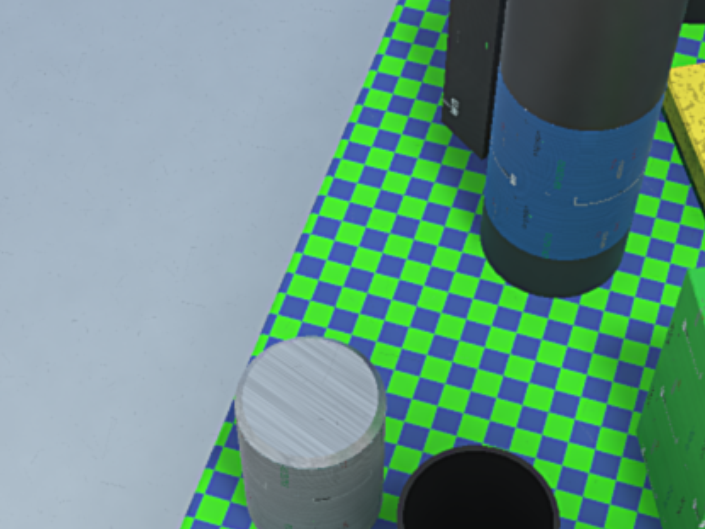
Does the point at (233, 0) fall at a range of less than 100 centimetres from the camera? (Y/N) N
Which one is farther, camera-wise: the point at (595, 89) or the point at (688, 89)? The point at (688, 89), I'd say.
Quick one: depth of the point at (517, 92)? Approximately 80.1 centimetres.
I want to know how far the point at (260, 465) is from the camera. The camera is 75.8 centimetres from the point at (260, 465).
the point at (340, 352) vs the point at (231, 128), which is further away The point at (231, 128) lies farther out.
